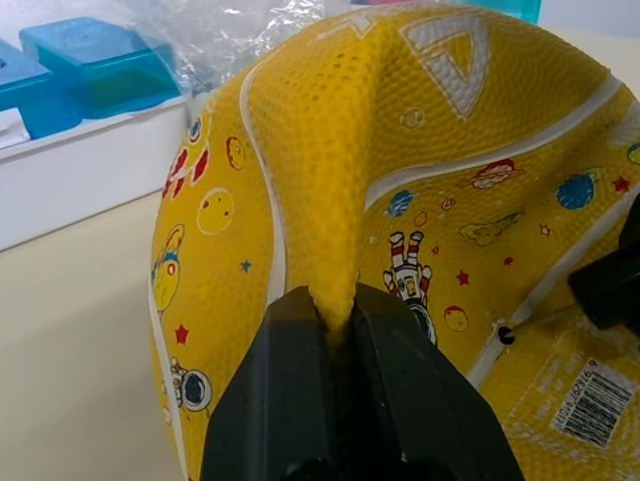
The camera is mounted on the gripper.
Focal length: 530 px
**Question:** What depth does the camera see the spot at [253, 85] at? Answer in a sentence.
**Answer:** The distance between the lens and the spot at [253, 85] is 4.4 inches.

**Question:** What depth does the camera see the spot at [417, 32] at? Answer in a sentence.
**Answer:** The distance between the lens and the spot at [417, 32] is 4.4 inches.

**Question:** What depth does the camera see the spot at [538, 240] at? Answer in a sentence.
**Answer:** The distance between the lens and the spot at [538, 240] is 6.6 inches.

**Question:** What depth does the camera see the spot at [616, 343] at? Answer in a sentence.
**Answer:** The distance between the lens and the spot at [616, 343] is 6.7 inches.

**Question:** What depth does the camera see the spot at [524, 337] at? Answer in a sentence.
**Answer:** The distance between the lens and the spot at [524, 337] is 6.3 inches.

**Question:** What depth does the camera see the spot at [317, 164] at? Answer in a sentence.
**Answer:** The distance between the lens and the spot at [317, 164] is 3.4 inches.

